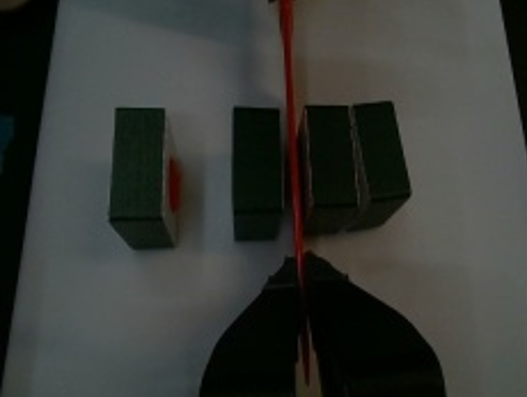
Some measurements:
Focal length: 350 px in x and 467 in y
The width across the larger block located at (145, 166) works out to 1.1 inches.
